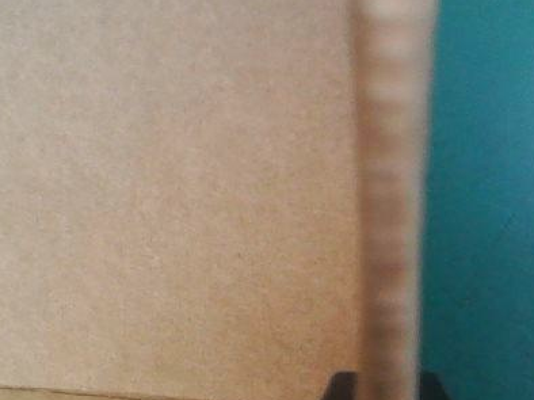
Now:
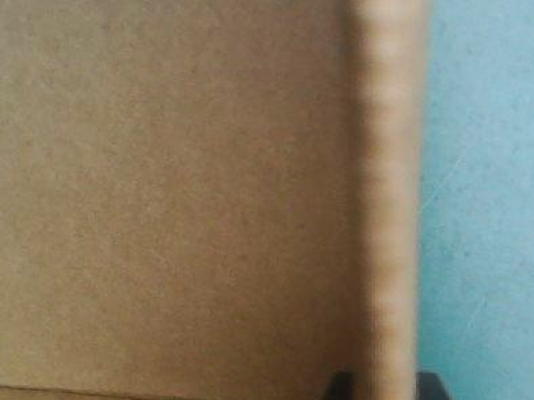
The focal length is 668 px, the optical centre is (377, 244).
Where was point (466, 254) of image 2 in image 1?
out of view
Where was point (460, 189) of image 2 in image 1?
out of view
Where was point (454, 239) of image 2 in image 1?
out of view
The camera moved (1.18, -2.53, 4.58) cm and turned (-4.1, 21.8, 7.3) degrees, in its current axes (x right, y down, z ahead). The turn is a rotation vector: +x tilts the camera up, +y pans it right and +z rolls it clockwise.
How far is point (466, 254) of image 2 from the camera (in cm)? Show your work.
In image 1: out of view, so can't triangulate
Depth ≈ 27.3 cm
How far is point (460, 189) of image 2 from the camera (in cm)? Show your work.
In image 1: out of view, so can't triangulate
Depth ≈ 27.5 cm
